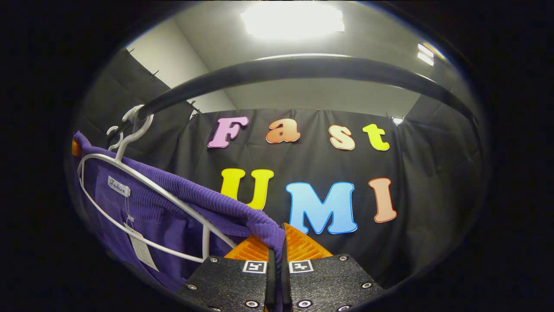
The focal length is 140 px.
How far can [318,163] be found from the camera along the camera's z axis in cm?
78.6

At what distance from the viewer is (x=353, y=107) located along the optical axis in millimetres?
2184

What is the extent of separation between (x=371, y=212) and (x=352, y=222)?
0.12m

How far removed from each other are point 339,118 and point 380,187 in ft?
2.20

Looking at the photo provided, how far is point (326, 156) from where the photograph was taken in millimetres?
805

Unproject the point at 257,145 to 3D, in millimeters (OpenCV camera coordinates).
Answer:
(-140, -104, 942)

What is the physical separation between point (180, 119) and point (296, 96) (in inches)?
74.53

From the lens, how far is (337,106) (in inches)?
89.07

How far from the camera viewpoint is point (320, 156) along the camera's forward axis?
810mm

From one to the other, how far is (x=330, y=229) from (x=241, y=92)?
2.54 metres

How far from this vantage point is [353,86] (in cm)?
169.7

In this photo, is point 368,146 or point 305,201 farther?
point 368,146

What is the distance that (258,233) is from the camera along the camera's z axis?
0.10 meters

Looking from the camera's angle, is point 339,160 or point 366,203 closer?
point 366,203

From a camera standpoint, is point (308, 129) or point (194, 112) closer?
point (308, 129)

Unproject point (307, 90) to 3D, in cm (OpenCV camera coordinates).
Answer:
(49.0, -128.9, 202.0)

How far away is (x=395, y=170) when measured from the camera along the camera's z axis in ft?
2.18

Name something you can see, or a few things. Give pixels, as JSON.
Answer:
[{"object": "hanger", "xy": [143, 178]}, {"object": "rail", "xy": [303, 66]}, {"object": "garment", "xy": [173, 223]}]
